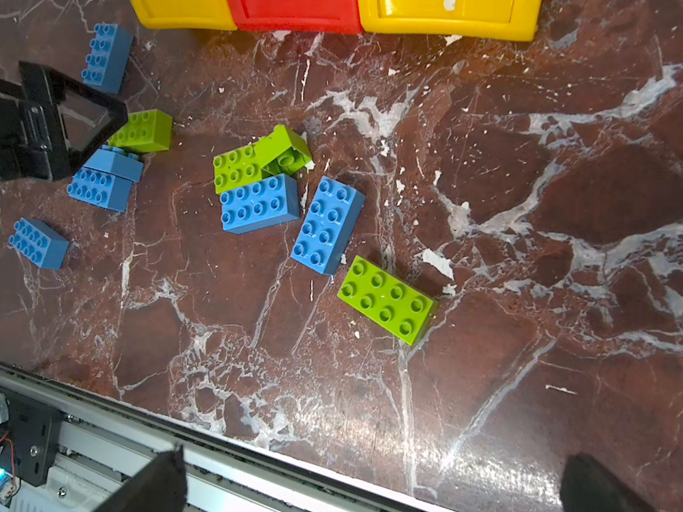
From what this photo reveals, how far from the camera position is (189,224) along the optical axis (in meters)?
0.37

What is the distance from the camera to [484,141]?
10.29 inches

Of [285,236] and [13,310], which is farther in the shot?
[13,310]

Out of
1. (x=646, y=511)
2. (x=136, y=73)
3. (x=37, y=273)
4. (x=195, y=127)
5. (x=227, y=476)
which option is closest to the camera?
(x=646, y=511)

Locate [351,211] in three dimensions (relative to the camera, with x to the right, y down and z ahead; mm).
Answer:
(8, -31, 284)

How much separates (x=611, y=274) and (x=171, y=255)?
1.185 ft

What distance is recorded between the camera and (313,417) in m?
0.30

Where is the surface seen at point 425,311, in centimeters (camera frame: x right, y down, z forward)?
(5.5, 3.4, 24.8)

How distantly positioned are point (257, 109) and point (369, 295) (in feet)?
0.65

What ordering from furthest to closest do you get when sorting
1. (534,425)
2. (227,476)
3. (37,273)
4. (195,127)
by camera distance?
(37,273), (195,127), (227,476), (534,425)

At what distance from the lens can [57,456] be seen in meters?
0.42

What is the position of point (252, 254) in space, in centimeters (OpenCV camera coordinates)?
(-7.6, -0.1, 33.8)

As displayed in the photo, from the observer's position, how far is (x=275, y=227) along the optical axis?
331 mm

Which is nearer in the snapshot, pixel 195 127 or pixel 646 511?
pixel 646 511

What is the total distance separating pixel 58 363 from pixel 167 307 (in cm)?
16.4

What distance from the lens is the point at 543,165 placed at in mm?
243

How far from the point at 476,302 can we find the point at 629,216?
103 mm

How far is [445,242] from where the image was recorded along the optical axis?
0.873 ft

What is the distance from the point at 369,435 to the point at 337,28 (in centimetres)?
28.3

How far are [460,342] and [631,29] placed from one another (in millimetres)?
217

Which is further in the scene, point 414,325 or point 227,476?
point 227,476

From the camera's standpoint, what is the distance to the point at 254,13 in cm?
31.7

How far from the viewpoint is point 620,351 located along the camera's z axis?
0.21m
